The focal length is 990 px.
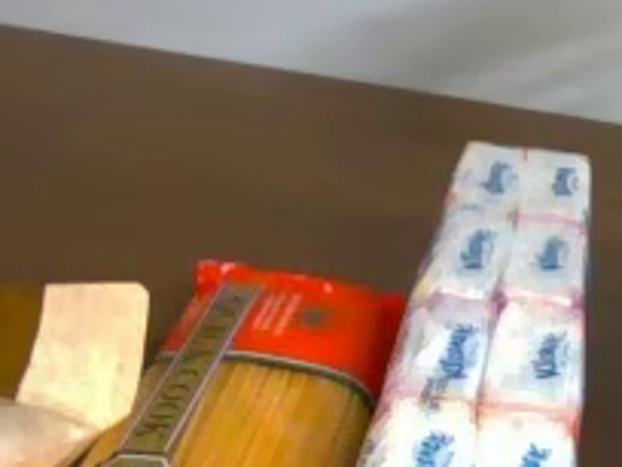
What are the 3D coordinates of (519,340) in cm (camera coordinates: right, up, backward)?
(6.2, -3.1, -28.9)

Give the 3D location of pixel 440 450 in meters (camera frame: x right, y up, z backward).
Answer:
(0.033, -0.055, -0.250)

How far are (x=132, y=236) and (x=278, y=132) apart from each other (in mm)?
129

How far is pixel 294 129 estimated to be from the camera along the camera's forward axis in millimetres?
585

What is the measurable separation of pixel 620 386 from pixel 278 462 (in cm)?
15.5

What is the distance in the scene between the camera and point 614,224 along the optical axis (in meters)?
0.497

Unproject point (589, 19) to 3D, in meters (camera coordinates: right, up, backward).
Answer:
(0.165, 0.127, -0.579)

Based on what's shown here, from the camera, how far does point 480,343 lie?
288mm

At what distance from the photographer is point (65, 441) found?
12.68 inches

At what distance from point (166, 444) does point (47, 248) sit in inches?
7.25

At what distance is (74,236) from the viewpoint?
484mm

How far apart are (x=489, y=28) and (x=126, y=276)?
0.278 metres

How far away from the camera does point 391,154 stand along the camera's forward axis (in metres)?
0.561

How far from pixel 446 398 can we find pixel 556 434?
0.106 feet

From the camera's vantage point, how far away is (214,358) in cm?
34.8

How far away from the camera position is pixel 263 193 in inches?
20.49

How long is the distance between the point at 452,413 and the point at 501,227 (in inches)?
4.03

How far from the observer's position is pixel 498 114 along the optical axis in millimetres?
610
